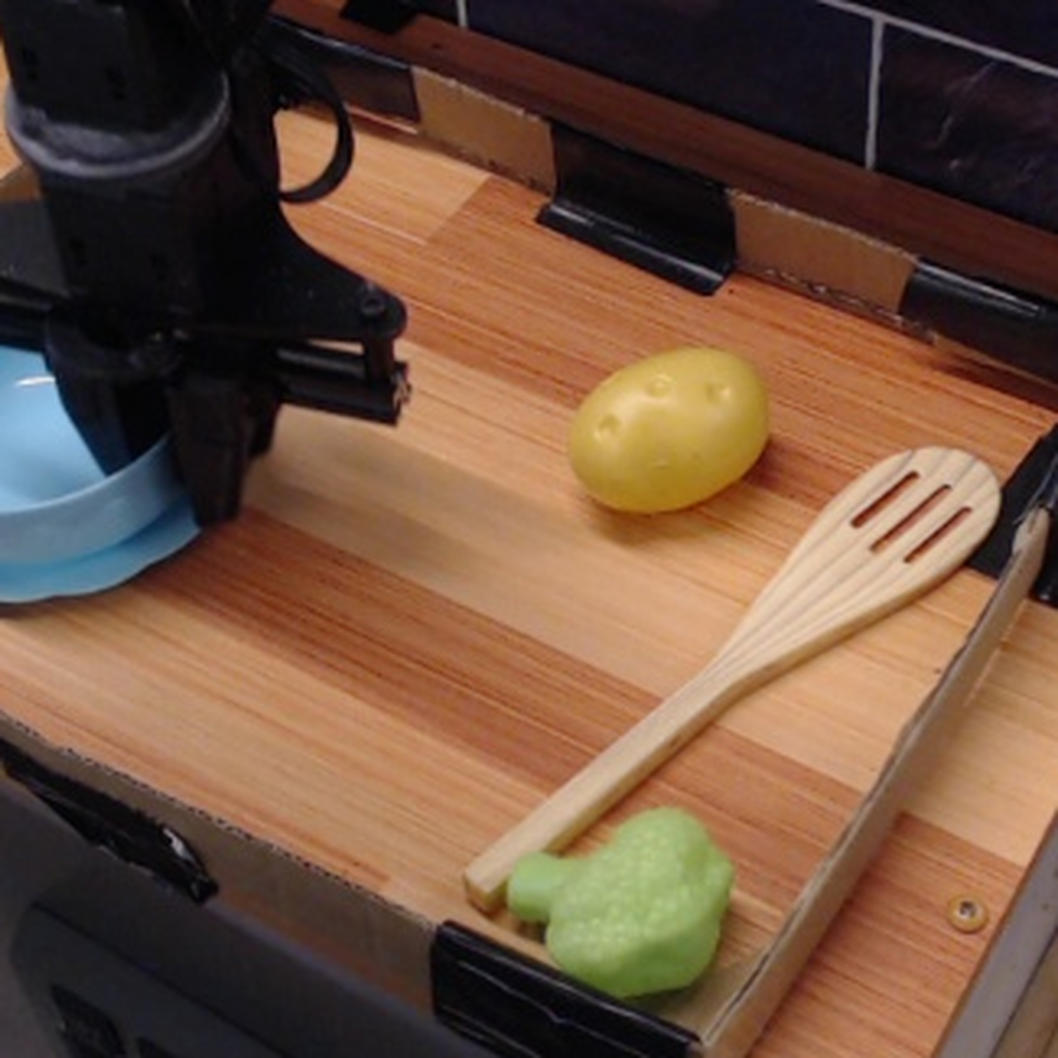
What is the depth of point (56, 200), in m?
0.368
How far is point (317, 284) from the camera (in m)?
0.395
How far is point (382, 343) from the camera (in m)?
0.390
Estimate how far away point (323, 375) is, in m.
0.404
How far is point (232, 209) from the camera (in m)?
0.393
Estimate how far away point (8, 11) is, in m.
0.335
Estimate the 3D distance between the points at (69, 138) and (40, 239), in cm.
5.1
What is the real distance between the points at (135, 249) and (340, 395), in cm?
5.3
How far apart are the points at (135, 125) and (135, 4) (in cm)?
2.7
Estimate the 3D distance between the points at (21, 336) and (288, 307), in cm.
6.5
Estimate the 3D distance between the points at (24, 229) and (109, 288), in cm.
2.9
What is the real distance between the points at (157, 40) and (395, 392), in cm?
9.6
